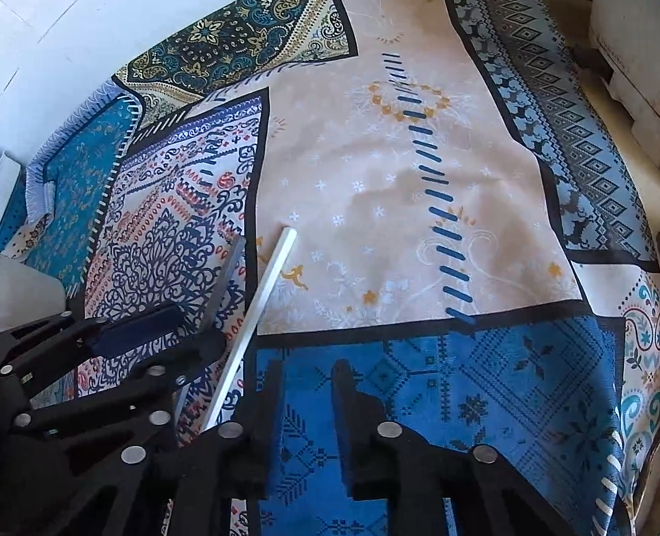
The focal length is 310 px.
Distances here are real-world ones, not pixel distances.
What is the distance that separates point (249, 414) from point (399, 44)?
0.891 ft

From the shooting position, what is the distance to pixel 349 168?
17.2 cm

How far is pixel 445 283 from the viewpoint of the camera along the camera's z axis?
0.452 feet

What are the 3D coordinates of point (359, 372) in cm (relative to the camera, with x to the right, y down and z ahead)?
(1.4, 4.7, 13.5)

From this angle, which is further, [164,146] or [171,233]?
[164,146]

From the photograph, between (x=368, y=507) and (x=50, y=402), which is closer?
(x=368, y=507)

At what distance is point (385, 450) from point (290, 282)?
0.338 ft

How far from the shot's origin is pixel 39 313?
0.598 feet

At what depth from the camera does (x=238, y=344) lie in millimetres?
150

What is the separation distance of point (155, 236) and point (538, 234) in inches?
9.40

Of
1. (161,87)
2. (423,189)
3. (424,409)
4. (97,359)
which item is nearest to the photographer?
(424,409)

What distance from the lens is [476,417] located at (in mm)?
114

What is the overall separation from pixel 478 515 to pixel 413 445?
0.088 feet

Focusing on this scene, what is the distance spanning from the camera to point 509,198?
0.455ft

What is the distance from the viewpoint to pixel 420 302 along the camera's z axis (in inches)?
5.44

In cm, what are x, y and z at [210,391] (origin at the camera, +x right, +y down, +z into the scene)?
(-6.3, 6.6, 15.0)

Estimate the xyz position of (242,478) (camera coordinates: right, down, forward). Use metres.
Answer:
(-0.019, 0.048, 0.058)

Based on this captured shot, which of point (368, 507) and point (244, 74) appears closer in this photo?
point (368, 507)

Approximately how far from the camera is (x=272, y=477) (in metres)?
0.06

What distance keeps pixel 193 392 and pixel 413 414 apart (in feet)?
0.38

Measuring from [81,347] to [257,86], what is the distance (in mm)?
224

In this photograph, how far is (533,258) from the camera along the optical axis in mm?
126

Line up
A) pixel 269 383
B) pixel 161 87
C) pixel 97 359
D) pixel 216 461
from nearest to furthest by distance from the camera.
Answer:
pixel 216 461 < pixel 269 383 < pixel 97 359 < pixel 161 87
